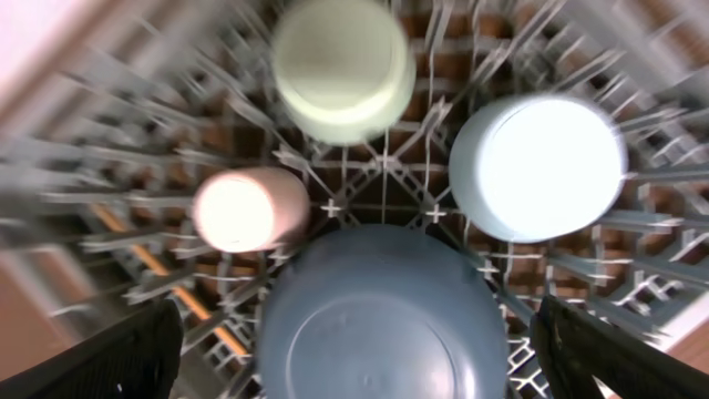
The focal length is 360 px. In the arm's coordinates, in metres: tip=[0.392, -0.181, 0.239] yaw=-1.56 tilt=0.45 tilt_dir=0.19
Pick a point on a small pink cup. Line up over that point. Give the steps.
Small pink cup: pixel (252, 201)
Where the gripper would land: (372, 249)
Gap right in the picture ~ -0.083 m
Gap up in the picture ~ 0.034 m
Picture right, in the arm's axes = (cos(yaw), sin(yaw)) = (cos(-1.56), sin(-1.56)) = (0.011, -1.000)
Picture up, in the arm's axes = (-sin(yaw), cos(yaw)) = (1.000, 0.011)
Move = gap right * picture right + gap up * picture up = -0.083 * (0.011, -1.000) + 0.034 * (1.000, 0.011) = (0.033, 0.083) m
Target = tip + move = (0.392, -0.181) + (0.033, 0.083) = (0.425, -0.098) m
Distance to move = sqrt(0.033**2 + 0.083**2) = 0.089 m
Lined up before the move (within 0.02 m)? 0.089 >= 0.02, so no
